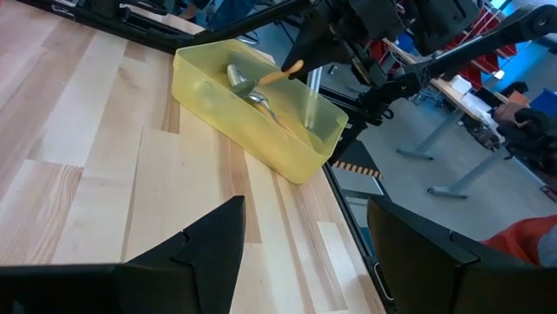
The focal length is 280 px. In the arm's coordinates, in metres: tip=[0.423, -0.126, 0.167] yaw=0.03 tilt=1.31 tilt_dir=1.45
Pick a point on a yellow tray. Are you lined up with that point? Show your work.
Yellow tray: pixel (297, 153)
Spot straight below the gripper: below the picture
Offset right in the picture: about 0.074 m
Offset up in the picture: about 0.229 m
Picture right, in the arm's axes = (cos(yaw), sin(yaw)) = (cos(0.03), sin(0.03)) = (1.000, 0.030)
Picture up, in the arm's axes = (-sin(yaw), cos(yaw)) = (-0.030, 1.000)
Move = offset right * picture right + offset up * picture up = 0.074 * (1.000, 0.030) + 0.229 * (-0.030, 1.000) = (0.067, 0.231) m
Target = tip + move = (0.423, -0.126) + (0.067, 0.231) = (0.490, 0.105) m
Distance to move = sqrt(0.067^2 + 0.231^2) = 0.241 m
Lined up (within 0.02 m)? 0.241 >= 0.02, so no
